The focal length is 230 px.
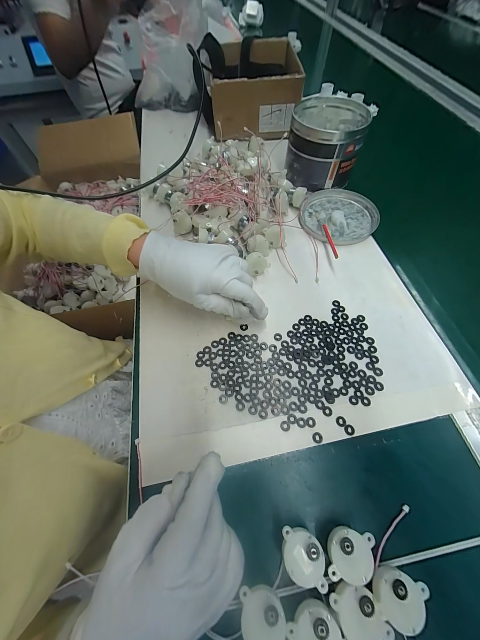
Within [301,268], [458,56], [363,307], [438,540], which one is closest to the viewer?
[438,540]

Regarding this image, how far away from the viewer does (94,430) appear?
9.23 inches

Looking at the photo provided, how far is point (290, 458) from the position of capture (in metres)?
0.235

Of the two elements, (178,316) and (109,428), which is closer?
(109,428)

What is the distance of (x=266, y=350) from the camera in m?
0.290

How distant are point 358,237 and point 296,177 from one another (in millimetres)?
163

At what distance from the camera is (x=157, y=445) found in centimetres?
24.2

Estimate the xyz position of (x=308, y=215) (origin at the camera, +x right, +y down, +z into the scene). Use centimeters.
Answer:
(12.2, -18.6, 40.5)

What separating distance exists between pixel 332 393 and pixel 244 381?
0.334ft

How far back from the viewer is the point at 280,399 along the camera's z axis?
0.261 meters

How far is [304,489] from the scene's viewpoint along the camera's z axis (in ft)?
0.727

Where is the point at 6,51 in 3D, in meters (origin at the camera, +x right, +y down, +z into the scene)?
(-0.967, -1.112, 0.941)

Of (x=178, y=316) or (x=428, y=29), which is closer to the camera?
(x=178, y=316)

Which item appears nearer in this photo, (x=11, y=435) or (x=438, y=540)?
(x=11, y=435)

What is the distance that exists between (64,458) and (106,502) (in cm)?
8.5

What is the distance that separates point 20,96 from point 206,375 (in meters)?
1.608

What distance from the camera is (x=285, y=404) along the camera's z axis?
0.258 meters

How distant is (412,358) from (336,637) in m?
0.255

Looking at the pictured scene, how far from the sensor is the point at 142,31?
0.521 metres

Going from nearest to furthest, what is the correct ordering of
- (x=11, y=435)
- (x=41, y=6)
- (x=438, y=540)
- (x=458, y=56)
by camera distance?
(x=11, y=435)
(x=438, y=540)
(x=41, y=6)
(x=458, y=56)

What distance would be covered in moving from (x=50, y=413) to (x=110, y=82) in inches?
47.69

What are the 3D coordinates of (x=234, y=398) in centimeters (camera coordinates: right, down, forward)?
(-0.6, 9.0, 26.3)

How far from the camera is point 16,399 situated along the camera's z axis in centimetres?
17.1
